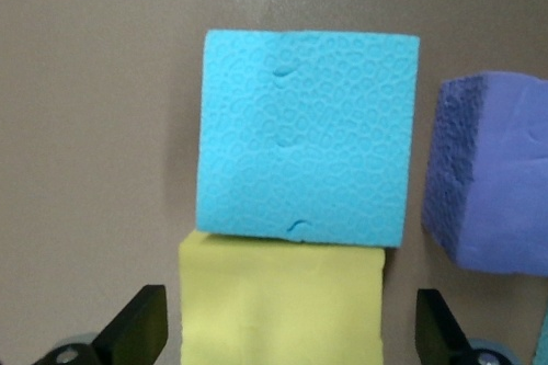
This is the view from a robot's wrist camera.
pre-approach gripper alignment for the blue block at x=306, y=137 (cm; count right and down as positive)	(0.7, -7.0)
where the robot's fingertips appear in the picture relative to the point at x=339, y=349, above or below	above
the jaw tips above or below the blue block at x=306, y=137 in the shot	below
